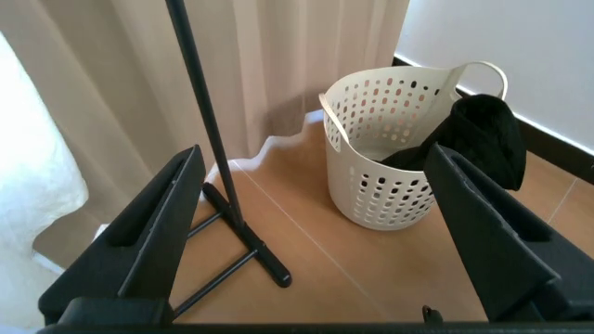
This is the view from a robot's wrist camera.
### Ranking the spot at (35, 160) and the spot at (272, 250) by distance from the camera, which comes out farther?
The spot at (272, 250).

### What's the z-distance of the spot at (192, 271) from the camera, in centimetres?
78.2 cm.

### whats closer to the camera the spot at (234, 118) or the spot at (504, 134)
The spot at (504, 134).

